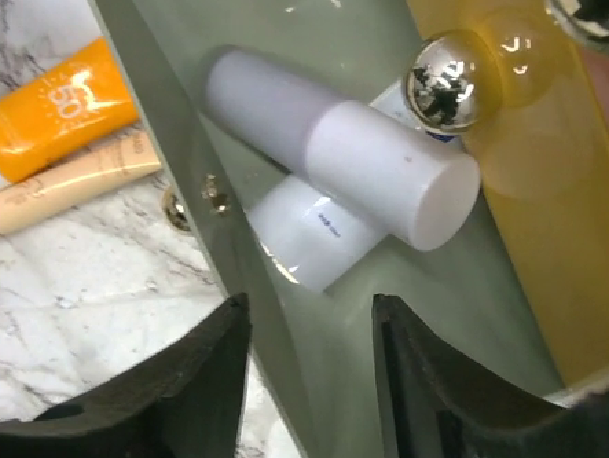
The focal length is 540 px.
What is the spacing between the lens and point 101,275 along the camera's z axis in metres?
0.27

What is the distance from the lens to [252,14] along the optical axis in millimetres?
245

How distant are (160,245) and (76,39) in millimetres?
104

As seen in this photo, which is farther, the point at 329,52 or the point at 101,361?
the point at 101,361

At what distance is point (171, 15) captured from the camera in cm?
23.6

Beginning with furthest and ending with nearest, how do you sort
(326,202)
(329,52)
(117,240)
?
(117,240) → (329,52) → (326,202)

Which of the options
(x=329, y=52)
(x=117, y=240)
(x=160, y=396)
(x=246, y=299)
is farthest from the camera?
(x=117, y=240)

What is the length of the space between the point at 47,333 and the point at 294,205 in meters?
0.16

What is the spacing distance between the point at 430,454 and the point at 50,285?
0.826 feet

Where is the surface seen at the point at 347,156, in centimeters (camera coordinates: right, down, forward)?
(1.4, -2.3, 17.4)

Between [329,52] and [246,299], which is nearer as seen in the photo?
[246,299]

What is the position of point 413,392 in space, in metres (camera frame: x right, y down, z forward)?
(0.017, 0.026, 0.084)

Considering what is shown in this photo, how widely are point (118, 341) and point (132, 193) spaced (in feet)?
0.25

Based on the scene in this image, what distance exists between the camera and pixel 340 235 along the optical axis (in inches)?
7.69

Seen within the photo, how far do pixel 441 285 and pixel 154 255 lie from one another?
139 millimetres

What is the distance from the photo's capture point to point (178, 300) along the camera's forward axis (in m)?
0.27

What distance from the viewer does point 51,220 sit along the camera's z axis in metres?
0.27

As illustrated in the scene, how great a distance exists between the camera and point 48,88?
243mm

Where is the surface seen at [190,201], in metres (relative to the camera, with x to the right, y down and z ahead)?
(-0.036, -0.009, 0.173)

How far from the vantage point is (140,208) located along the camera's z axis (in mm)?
266

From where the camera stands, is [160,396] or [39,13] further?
[39,13]

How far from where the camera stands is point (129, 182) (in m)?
0.26
